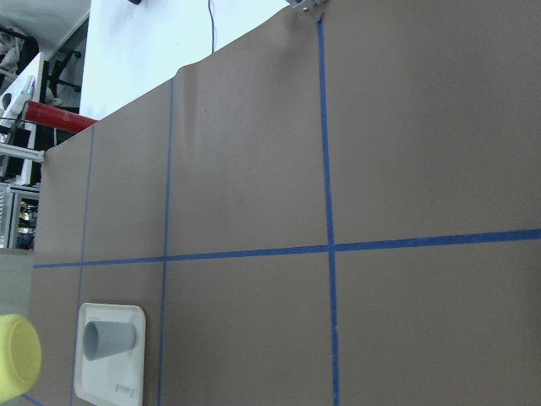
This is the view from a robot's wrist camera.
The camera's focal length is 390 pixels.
Operator: Depth reading at the point at <163, 337>?
Options: 1.465 metres | 0.758 metres | 0.393 metres
Robot: 0.758 metres
Operator: Please estimate how far the point at <119, 134> lies from the point at <249, 99>.
Options: 0.426 metres | 0.243 metres
Robot: 0.426 metres
Operator: Estimate the real-world distance between the point at <163, 337> and the point at <36, 268>.
Options: 1.370 metres | 0.627 metres | 0.926 metres
Robot: 0.627 metres
Operator: Please determine how far apart the point at <328, 230> and the point at <65, 311> are.
Options: 0.151 metres | 0.260 metres | 0.448 metres | 0.773 metres
Robot: 0.773 metres
Operator: The point at <119, 134> or the point at <249, 99>: which one is farther away from the camera?
Options: the point at <119, 134> | the point at <249, 99>
Robot: the point at <119, 134>
Operator: Tell me the distance from the viewpoint to the point at <328, 230>.
Options: 0.540 metres | 0.380 metres
Robot: 0.540 metres
Operator: In this image, is the point at <65, 311> over 0.4 metres away from the camera?
Options: No | Yes
Robot: Yes
Operator: What is the depth value of the point at <114, 46>?
Options: 0.374 metres | 1.481 metres | 2.945 metres | 0.745 metres
Robot: 1.481 metres
